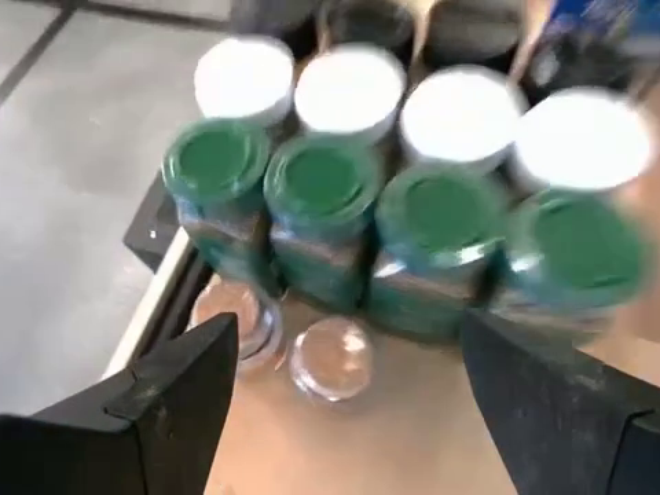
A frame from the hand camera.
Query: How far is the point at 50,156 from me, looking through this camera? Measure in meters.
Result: 1.412 m
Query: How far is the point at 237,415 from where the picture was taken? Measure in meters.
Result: 0.233 m
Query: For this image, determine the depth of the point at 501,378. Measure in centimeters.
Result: 8.9 cm
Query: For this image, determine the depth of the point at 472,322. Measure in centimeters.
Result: 10.2 cm
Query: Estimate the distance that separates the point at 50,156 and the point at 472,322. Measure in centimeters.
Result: 164.8 cm
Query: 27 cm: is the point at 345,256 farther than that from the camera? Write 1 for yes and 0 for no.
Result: 0
